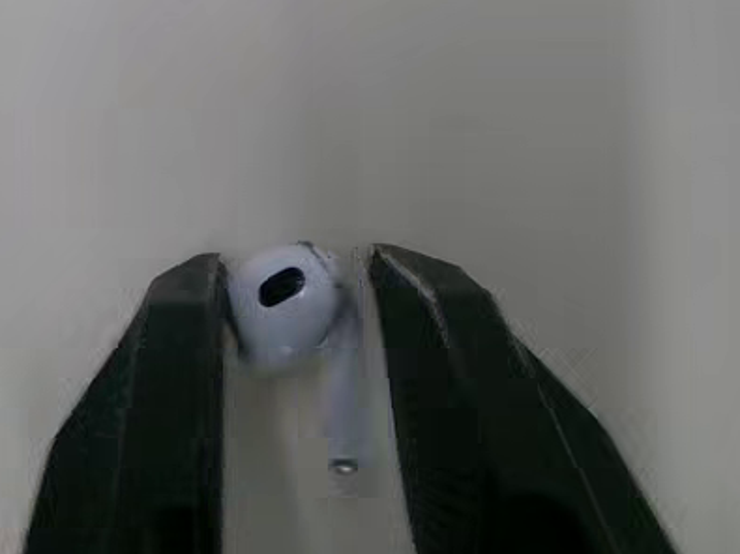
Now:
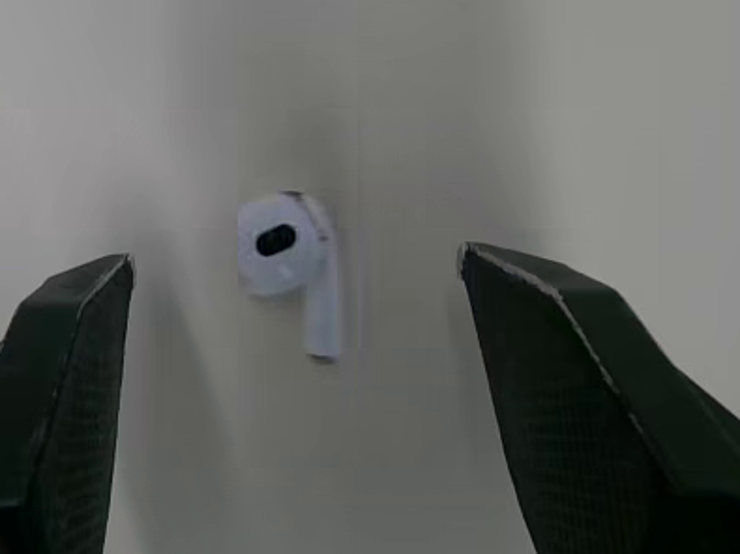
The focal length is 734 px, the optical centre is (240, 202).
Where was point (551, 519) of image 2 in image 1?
on the gripper
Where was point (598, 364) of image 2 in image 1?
on the gripper
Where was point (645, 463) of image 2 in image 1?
on the gripper
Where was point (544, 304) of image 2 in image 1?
on the gripper
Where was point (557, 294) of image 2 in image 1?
on the gripper
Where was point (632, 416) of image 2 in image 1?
on the gripper
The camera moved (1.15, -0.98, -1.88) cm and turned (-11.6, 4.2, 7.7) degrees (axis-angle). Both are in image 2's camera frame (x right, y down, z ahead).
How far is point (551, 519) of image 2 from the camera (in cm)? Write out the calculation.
Same point in image 1: it moves with the camera, so can't triangulate
Depth: about 7.5 cm
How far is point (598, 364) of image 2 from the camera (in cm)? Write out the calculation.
Same point in image 1: it moves with the camera, so can't triangulate
Depth: about 6.6 cm
